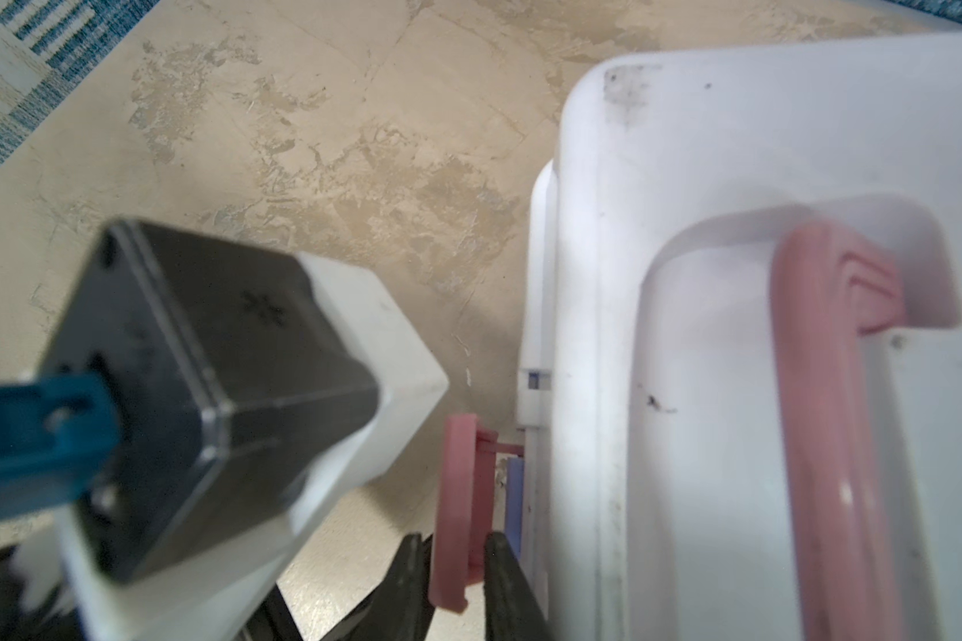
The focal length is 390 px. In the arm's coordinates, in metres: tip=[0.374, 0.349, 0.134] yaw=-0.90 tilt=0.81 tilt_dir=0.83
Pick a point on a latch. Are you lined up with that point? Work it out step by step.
Latch: at (455, 478)
Where the gripper would land if it went straight down: (454, 557)
Offset right in the picture ≈ 0.000 m
Offset up in the picture ≈ 0.018 m
Picture right, in the arm's axes = (cos(yaw), sin(yaw)) = (cos(-0.90), sin(-0.90)) = (0.622, -0.783)
Picture up, in the arm's axes = (-sin(yaw), cos(yaw)) = (0.783, 0.622)
Move = offset right × picture right + offset up × picture up = 0.000 × (0.622, -0.783) + 0.018 × (0.783, 0.622) = (0.014, 0.011) m
Target = tip + move = (0.374, 0.349) + (0.014, 0.011) = (0.388, 0.360) m
Length of the move = √(0.014² + 0.011²) = 0.018 m
Lined up (within 0.02 m)? 0.018 < 0.02, so yes
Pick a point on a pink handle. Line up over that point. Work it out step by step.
Pink handle: at (816, 419)
Where the gripper would land if it went straight down: (454, 557)
Offset right in the picture ≈ 0.064 m
Offset up in the picture ≈ 0.026 m
Picture right, in the arm's axes = (cos(yaw), sin(yaw)) = (cos(-0.90), sin(-0.90)) = (0.622, -0.783)
Picture up, in the arm's axes = (-sin(yaw), cos(yaw)) = (0.783, 0.622)
Move = offset right × picture right + offset up × picture up = 0.064 × (0.622, -0.783) + 0.026 × (0.783, 0.622) = (0.060, -0.034) m
Target = tip + move = (0.374, 0.349) + (0.060, -0.034) = (0.434, 0.315) m
Length of the move = √(0.060² + (-0.034)²) = 0.069 m
Lined up before the move (within 0.02 m)? 0.069 ≥ 0.02, so no
